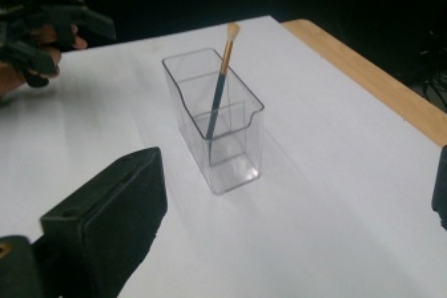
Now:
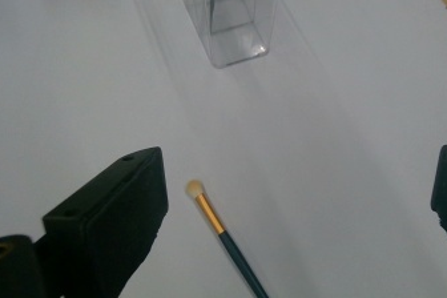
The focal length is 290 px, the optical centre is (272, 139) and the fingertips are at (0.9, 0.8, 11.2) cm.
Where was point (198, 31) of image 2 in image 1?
[199, 165]
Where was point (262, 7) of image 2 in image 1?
[252, 139]
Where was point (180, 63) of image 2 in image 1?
[184, 194]
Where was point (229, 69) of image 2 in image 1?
[228, 195]
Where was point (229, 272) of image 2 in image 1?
out of view
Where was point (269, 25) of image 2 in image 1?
[258, 153]
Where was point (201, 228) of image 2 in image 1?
out of view
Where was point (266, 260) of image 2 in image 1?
out of view
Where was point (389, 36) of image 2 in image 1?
[361, 148]
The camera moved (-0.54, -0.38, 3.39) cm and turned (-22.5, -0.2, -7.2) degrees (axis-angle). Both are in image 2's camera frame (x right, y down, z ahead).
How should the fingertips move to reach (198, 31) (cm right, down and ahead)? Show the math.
Same point in image 1: (199, 165)
Lens distortion: small
Without the rotation = (199, 165) rotated by (22.5, 0.2, 7.2) degrees = (201, 39)
Disparity in y = 39 - 31 = 8 px, too small to triangulate
Estimated depth: about 28.0 cm
Right of the camera = (x - centre x) * depth / focal length = (198 - 272) * 28.0 / 290 = -7.1 cm
Down from the camera = (y - centre y) * depth / focal length = (31 - 139) * 28.0 / 290 = -10.4 cm
Offset = (right, down, depth) - fingertips = (-7.1, -10.4, 28.0) - (0.9, 0.8, 11.2) = (-8.0, -11.2, 16.8) cm
Is that point where the fingertips would close? no
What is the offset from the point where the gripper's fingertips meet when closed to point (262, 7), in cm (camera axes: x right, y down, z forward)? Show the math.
Same point in image 1: (252, 139)
Lens distortion: small, but the shift is too small to rely on once the turn is undone
Estimated depth: about 22.8 cm
Right of the camera = (x - centre x) * depth / focal length = (262 - 272) * 22.8 / 290 = -0.8 cm
Down from the camera = (y - centre y) * depth / focal length = (7 - 139) * 22.8 / 290 = -10.4 cm
Offset = (right, down, depth) - fingertips = (-0.8, -10.4, 22.8) - (0.9, 0.8, 11.2) = (-1.7, -11.2, 11.6) cm
Is that point where the fingertips would close? no
